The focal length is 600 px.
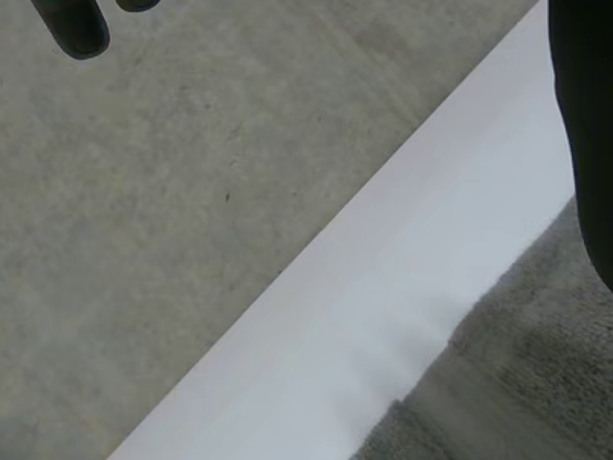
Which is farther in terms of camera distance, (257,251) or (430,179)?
(257,251)

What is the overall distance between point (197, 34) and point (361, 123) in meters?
0.198

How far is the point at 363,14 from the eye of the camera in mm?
644

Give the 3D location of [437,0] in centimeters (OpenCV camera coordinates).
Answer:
(14.8, -25.9, 66.0)

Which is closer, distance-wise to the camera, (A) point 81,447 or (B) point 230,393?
(B) point 230,393

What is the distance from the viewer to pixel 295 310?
1.805 ft

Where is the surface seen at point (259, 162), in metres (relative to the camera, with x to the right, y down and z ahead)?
(-0.050, -0.072, 0.642)

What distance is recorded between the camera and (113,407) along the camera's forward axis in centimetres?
64.7

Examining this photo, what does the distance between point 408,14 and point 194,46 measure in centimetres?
23.9

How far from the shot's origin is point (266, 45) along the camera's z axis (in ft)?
2.052

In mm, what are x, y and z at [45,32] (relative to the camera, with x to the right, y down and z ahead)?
(-254, -192, 579)

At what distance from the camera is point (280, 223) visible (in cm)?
65.7

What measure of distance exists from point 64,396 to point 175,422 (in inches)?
5.47

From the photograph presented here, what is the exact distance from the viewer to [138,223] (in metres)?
0.624

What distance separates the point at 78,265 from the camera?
617mm

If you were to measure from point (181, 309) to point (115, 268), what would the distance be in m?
0.081

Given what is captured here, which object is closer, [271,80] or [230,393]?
[230,393]

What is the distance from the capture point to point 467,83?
26.09 inches

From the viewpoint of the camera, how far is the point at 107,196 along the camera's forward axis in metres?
0.613

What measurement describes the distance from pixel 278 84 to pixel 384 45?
128mm

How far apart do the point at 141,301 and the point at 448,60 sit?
431 mm
